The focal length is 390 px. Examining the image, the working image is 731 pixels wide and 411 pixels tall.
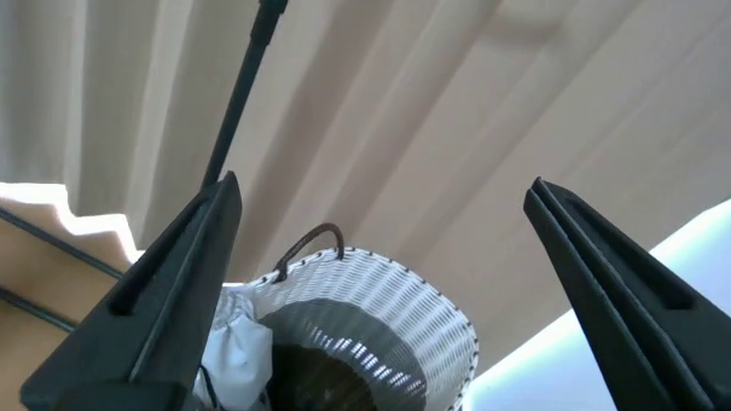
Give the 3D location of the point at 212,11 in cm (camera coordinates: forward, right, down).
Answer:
(67.6, -26.7, -33.8)

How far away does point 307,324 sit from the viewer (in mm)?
807

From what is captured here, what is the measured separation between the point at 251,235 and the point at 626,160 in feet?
2.653

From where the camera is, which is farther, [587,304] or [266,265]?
[266,265]

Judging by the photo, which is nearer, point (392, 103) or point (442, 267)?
point (392, 103)

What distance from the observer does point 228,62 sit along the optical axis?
0.716 metres

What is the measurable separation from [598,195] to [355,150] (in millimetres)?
500

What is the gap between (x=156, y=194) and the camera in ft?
3.042

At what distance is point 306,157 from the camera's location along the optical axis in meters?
0.801

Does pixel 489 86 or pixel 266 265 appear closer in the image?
pixel 489 86

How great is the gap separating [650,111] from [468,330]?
50.7cm

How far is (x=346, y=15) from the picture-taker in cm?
64.1

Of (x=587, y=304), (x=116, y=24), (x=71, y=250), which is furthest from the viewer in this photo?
(x=71, y=250)

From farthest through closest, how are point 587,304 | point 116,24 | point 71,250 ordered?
point 71,250, point 116,24, point 587,304

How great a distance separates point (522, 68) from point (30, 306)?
1.022m

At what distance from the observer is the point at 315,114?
744 mm

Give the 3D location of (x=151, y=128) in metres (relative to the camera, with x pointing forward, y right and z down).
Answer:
(0.829, -0.458, -0.164)

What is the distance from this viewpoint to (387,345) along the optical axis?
2.696 ft

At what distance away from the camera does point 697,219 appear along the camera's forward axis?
28.44 inches

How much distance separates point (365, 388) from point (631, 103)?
74.7 centimetres

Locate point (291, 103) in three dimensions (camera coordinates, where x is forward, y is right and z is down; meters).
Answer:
(0.739, -0.139, -0.192)

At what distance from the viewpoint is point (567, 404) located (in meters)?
0.750

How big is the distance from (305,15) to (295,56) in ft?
0.232
